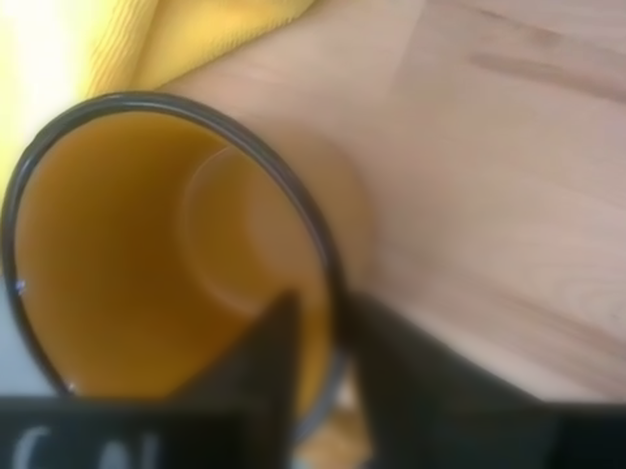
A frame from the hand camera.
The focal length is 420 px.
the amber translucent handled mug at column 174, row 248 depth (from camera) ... 6.9 inches.
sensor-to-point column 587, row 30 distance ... 5.9 inches.
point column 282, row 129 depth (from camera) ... 7.4 inches.
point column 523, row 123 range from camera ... 6.4 inches.
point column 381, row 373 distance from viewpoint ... 3.5 inches.
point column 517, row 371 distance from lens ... 7.4 inches.
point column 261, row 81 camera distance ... 7.3 inches.
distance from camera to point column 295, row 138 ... 7.4 inches.
